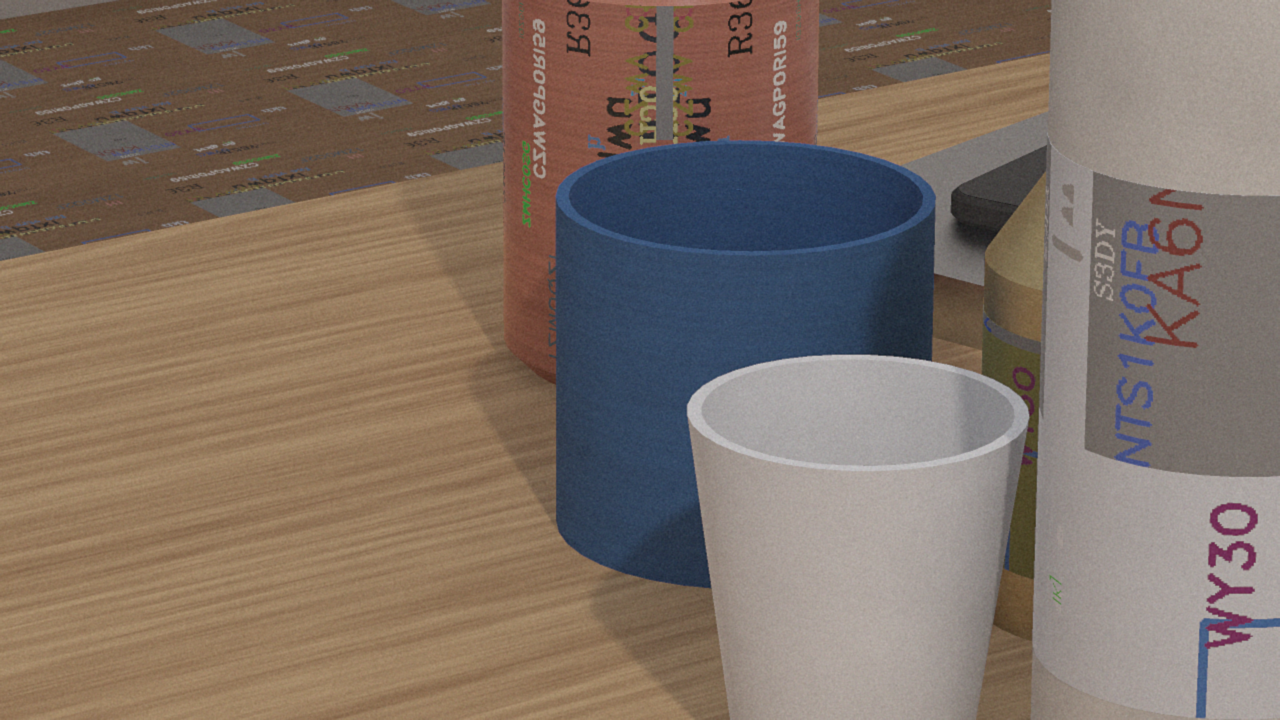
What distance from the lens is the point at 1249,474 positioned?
3.530ft

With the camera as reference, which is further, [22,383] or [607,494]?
[22,383]

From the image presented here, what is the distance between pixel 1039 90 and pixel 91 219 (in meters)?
2.18

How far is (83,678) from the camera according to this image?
1.22 m

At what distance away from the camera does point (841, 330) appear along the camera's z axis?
4.106 feet

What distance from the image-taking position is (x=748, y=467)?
3.698ft

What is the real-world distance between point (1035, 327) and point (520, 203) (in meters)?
0.21

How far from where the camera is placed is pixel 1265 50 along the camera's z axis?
1.05m

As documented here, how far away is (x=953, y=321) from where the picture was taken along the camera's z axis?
143.0 centimetres

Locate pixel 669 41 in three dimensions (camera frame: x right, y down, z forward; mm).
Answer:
(7, -79, 1350)

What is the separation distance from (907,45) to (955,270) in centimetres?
276.7

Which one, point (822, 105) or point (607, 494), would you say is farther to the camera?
point (822, 105)

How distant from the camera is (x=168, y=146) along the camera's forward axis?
3.93 m

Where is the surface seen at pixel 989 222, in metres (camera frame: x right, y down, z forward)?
(0.094, -0.037, 1.463)

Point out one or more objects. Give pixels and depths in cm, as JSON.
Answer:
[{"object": "mug", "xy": [712, 314], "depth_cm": 124.5}]

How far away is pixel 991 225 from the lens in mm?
1463

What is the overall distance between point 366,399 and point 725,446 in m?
0.27

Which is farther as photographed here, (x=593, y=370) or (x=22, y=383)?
(x=22, y=383)
